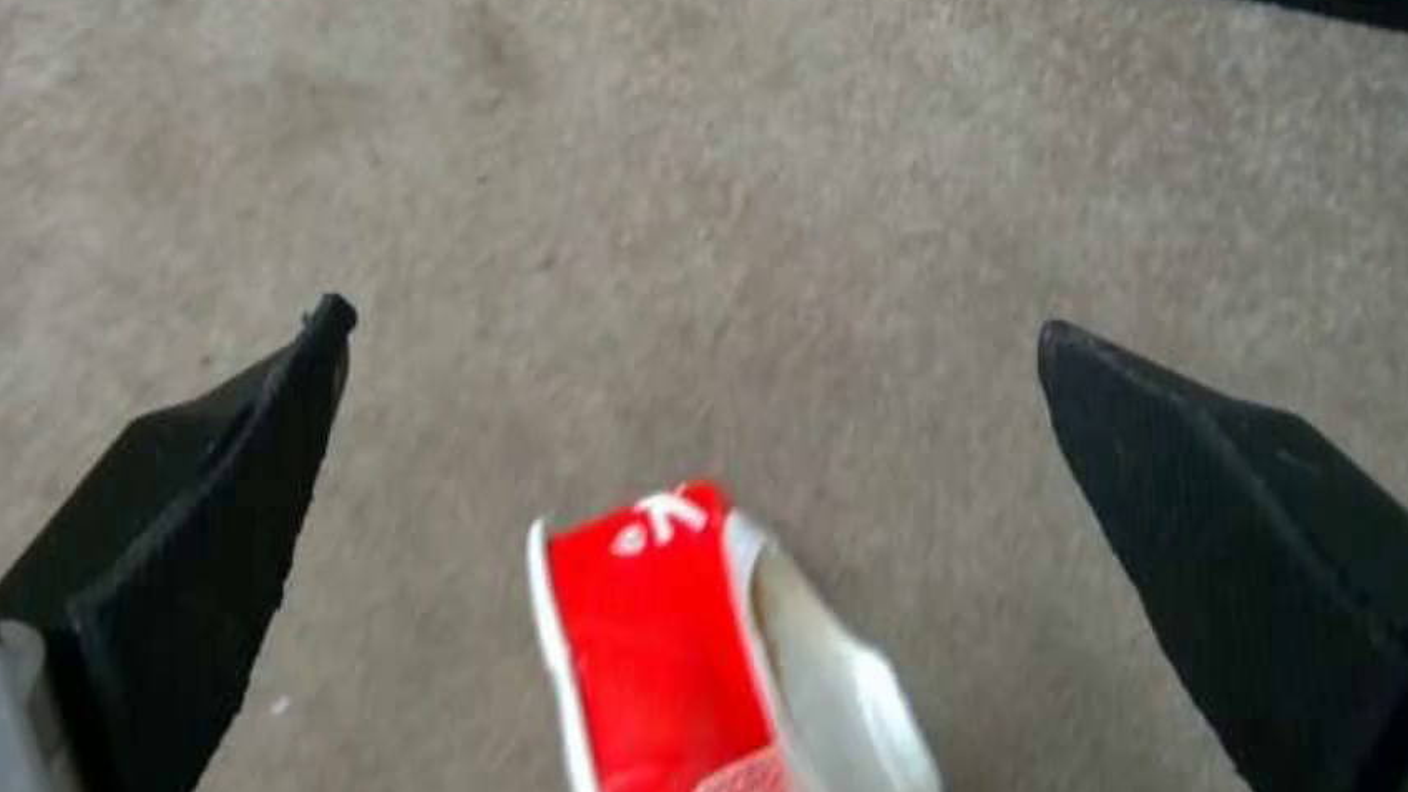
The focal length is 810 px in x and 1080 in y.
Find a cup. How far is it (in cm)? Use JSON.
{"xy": [684, 694], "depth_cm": 21.3}
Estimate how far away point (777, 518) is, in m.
0.257
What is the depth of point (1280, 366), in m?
0.273
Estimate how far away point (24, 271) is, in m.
0.315
